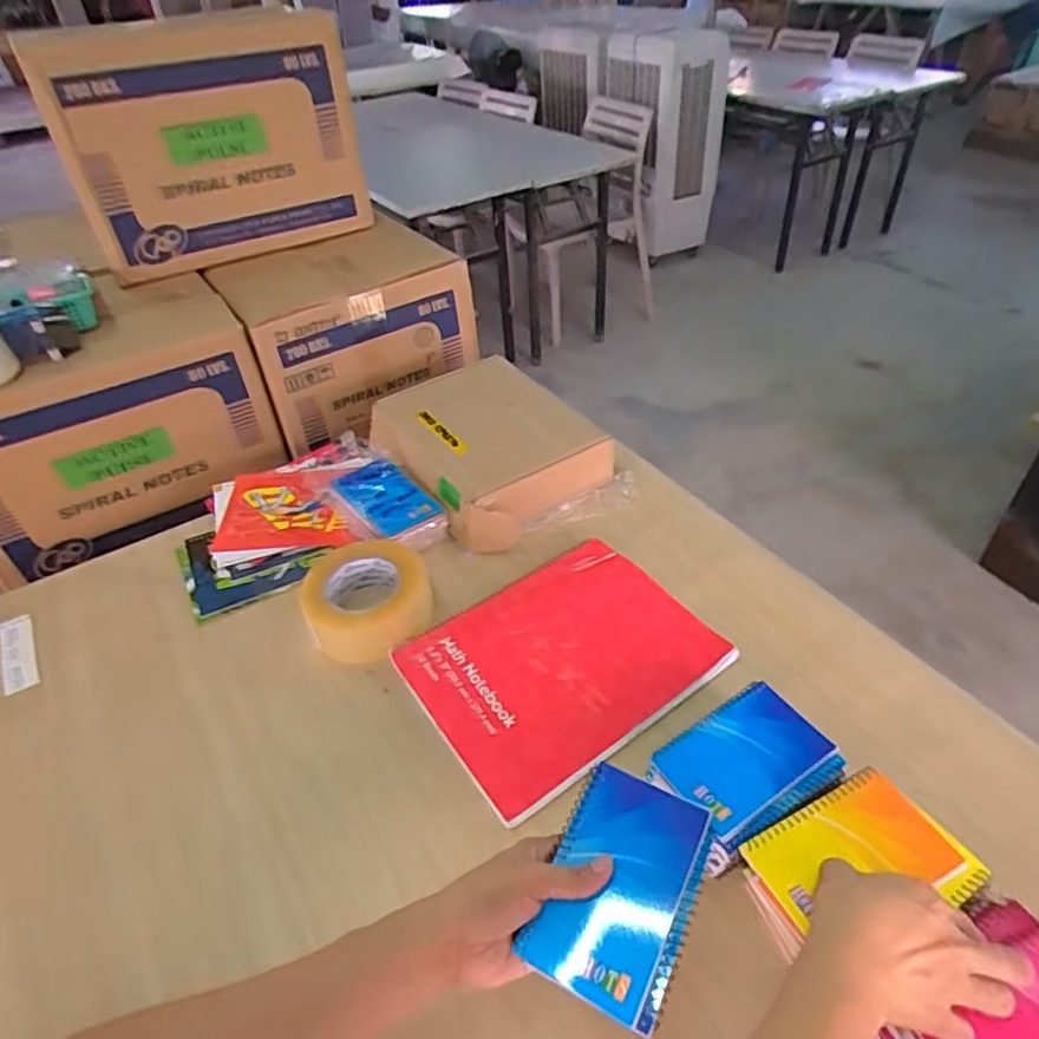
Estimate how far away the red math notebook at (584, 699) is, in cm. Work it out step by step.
Opposite edges: (449, 747), (663, 588)
Physical size ≈ 26.1 cm
Size in pixels = sqrt((663 - 449)^2 + (747 - 588)^2) = 267 px
Focal length ≈ 690 px
Depth = focal length * physical size / size in pixels = 690 * 26.1 / 267 = 67.4 cm
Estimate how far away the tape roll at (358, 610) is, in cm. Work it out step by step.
Opposite edges: (298, 603), (434, 603)
Physical size ≈ 14.2 cm
Size in pixels = 434 - 298 = 136 px
Depth = focal length * physical size / size in pixels = 690 * 14.2 / 136 = 72.0 cm
